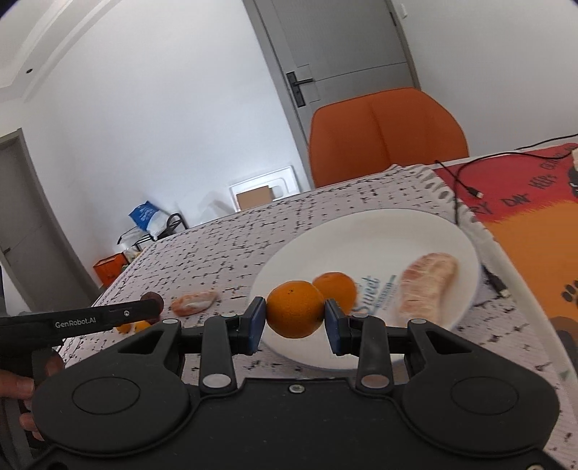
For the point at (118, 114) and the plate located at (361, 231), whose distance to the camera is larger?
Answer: Of the point at (118, 114) and the plate located at (361, 231), the more distant from the viewpoint is the point at (118, 114).
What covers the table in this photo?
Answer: A light cloth with a dark floral pattern covers the table.
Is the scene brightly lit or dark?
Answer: The scene is brightly lit.
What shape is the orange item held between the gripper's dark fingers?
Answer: It is round, like a ball.
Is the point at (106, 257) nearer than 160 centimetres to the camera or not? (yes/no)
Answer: No.
